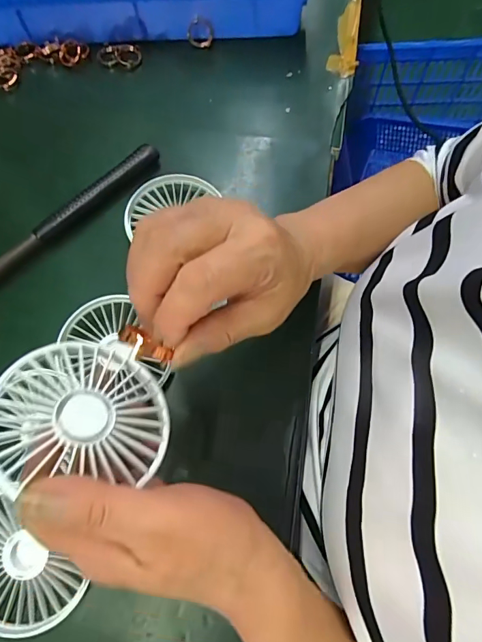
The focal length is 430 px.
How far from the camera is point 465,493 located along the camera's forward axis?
0.592 ft

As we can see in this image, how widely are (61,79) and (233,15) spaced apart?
195 mm

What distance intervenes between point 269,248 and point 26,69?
42.1 centimetres

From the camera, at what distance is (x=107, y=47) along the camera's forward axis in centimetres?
44.2

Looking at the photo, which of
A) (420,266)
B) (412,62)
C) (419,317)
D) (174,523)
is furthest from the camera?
(412,62)

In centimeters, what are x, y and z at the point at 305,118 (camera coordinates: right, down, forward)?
(6.4, -20.5, 42.2)

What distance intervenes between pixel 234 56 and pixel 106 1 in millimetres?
138

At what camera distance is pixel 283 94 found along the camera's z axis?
0.433 metres

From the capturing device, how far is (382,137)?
1.122 m

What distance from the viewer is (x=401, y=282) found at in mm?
248

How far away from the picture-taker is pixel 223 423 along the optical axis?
374 mm

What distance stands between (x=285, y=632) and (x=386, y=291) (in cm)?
17.9

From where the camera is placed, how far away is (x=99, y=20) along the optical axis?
422 mm

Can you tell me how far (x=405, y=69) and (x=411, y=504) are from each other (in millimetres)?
1078

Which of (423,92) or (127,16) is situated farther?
(423,92)

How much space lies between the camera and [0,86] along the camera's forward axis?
0.428m

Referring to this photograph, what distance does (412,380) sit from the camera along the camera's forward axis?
0.724 feet

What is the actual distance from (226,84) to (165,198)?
15.2 cm

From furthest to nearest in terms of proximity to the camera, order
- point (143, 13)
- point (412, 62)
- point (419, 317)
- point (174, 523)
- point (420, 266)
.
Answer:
point (412, 62) → point (143, 13) → point (420, 266) → point (419, 317) → point (174, 523)

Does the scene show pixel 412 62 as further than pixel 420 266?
Yes

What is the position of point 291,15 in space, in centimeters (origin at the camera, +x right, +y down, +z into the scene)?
(5.3, -32.3, 43.6)

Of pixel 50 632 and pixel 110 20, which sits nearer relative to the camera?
pixel 50 632

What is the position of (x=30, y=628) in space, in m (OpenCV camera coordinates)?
(-0.132, 0.191, 0.271)
